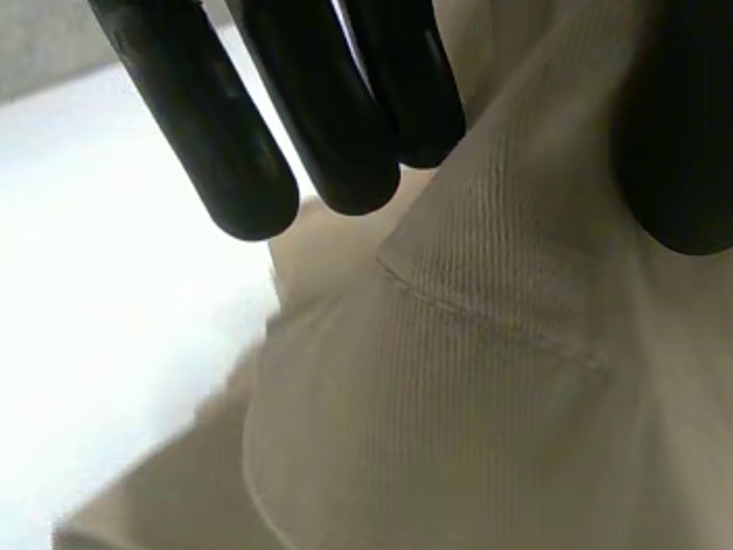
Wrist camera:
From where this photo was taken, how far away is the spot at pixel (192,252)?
19.4 inches

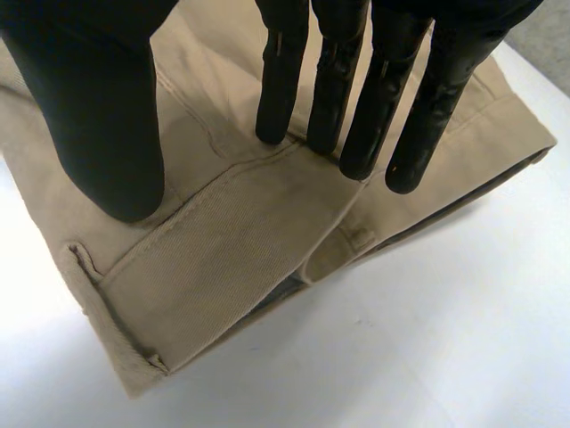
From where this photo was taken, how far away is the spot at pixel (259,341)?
10.3 inches

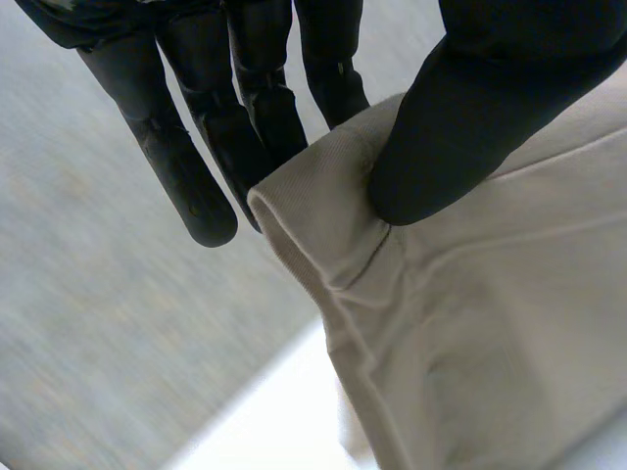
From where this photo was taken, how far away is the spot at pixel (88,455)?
22.1 inches

